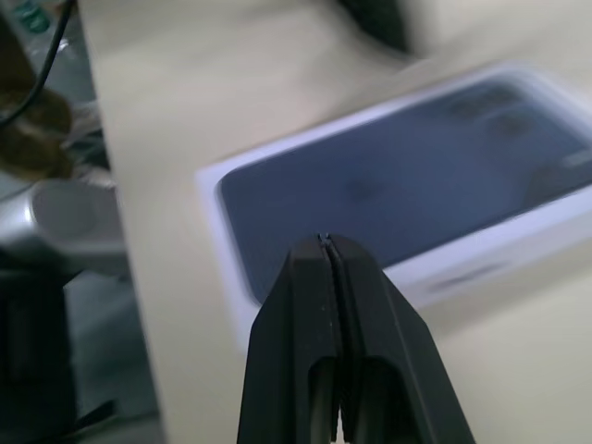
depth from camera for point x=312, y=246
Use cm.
8.2 cm.

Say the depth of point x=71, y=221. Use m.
0.349 m.

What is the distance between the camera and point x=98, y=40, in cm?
25.9 cm.

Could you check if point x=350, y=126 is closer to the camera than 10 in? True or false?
True.

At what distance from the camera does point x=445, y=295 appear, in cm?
12.9 cm.

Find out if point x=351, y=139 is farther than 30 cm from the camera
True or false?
False.

